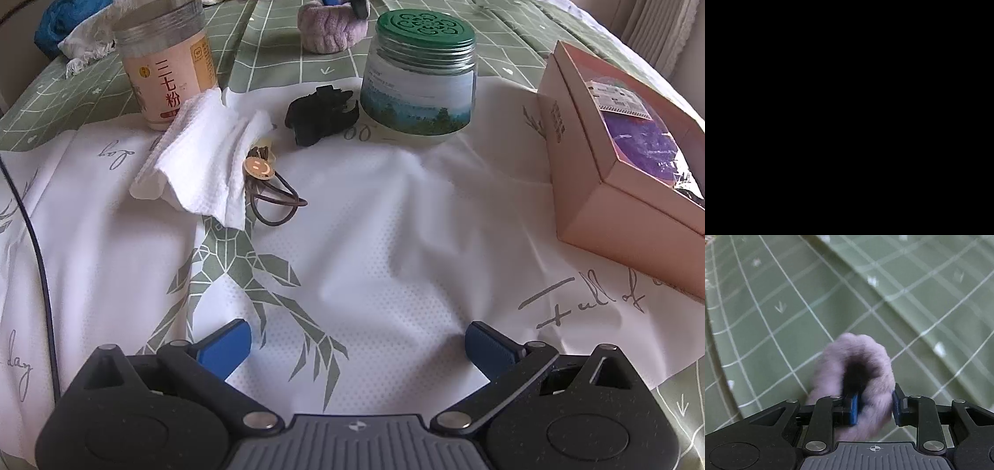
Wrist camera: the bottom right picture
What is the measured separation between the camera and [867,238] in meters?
0.232

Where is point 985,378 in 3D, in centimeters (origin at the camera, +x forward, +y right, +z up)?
(15.3, 12.5, -2.7)

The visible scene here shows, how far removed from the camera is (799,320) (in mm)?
201

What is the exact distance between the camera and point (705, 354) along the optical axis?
0.205m

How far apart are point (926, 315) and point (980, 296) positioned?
0.076 m

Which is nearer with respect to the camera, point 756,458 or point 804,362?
point 756,458

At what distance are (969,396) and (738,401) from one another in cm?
22.1

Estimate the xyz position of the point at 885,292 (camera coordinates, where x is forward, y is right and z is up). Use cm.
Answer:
(19.7, 3.7, 6.2)

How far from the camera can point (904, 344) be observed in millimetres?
177

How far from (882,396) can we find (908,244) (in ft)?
0.675

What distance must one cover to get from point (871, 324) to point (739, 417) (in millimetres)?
164

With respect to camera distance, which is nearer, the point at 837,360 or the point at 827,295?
the point at 837,360

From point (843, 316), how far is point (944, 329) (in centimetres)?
10.0

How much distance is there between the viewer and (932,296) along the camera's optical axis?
191 millimetres

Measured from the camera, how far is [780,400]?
0.577 ft

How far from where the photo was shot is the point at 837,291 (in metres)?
0.205

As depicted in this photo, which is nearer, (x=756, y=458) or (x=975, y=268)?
(x=756, y=458)

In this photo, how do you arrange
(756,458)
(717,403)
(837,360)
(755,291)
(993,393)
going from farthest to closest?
(755,291), (717,403), (993,393), (837,360), (756,458)

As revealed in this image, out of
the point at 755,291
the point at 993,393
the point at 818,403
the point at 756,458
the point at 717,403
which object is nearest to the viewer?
the point at 756,458

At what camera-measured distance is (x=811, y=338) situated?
0.633 feet

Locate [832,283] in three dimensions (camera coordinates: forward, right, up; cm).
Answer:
(20.9, -2.0, 7.5)

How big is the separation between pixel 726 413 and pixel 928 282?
0.262 metres

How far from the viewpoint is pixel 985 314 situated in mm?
174
